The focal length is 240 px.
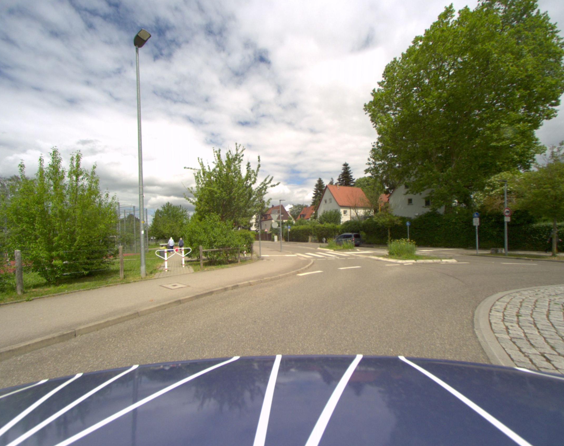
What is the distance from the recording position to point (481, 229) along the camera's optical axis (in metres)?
21.2

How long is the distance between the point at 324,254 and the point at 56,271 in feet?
56.0

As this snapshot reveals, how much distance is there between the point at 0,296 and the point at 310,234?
41.3 m

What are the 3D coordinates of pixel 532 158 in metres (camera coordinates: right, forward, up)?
(26.69, 26.14, 6.75)

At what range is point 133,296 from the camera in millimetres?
6225

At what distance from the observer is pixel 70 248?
23.2ft

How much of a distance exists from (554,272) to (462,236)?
13.7 meters

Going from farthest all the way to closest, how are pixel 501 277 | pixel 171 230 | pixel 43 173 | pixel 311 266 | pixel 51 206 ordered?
pixel 171 230 > pixel 311 266 > pixel 501 277 > pixel 51 206 > pixel 43 173

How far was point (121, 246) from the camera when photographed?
30.4 ft

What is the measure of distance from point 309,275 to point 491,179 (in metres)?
20.6

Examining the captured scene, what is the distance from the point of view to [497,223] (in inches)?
807

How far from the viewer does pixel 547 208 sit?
51.7 feet

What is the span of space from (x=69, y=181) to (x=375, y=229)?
3034cm

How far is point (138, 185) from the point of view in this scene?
8.10 meters

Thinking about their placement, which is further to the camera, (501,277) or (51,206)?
(501,277)

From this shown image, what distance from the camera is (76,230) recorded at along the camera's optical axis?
649 cm

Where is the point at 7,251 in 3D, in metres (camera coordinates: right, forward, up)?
(-6.80, 5.82, -0.71)

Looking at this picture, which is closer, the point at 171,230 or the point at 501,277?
the point at 501,277

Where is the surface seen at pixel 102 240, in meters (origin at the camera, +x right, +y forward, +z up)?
(-6.68, 8.82, -0.67)

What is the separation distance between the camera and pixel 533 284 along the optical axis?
746cm

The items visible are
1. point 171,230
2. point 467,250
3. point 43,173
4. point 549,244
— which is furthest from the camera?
point 171,230

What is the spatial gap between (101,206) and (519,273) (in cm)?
1541

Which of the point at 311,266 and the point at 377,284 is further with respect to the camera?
the point at 311,266
